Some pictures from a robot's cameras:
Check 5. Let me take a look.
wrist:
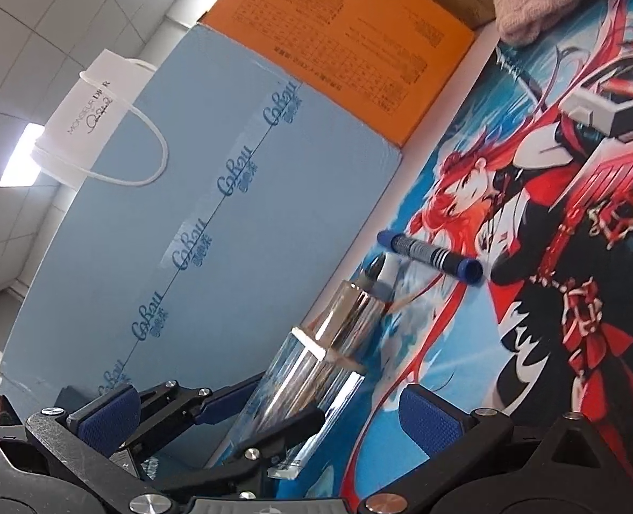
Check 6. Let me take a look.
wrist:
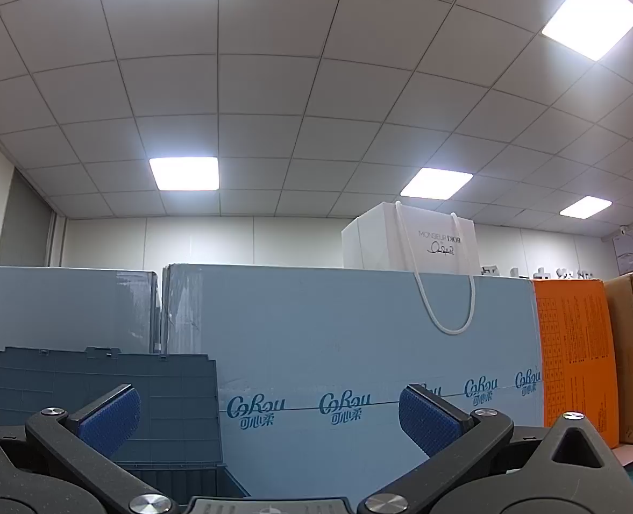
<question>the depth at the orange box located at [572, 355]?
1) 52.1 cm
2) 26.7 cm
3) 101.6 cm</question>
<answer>1) 52.1 cm</answer>
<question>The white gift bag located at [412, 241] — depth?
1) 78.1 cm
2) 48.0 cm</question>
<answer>2) 48.0 cm</answer>
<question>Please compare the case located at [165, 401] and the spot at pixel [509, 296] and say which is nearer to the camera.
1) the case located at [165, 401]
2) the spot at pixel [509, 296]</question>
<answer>1) the case located at [165, 401]</answer>
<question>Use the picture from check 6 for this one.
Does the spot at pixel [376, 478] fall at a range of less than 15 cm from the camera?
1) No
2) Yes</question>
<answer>1) No</answer>
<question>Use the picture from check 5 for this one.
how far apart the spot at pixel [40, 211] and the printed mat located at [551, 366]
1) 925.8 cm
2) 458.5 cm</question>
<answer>2) 458.5 cm</answer>
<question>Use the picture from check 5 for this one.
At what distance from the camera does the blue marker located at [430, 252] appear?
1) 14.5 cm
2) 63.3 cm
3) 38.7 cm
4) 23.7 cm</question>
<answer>4) 23.7 cm</answer>
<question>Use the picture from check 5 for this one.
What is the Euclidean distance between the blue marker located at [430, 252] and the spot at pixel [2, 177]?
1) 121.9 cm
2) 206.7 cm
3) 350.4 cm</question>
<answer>3) 350.4 cm</answer>
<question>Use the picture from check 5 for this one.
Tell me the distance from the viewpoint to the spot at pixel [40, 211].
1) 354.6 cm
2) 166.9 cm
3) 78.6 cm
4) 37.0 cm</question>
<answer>1) 354.6 cm</answer>
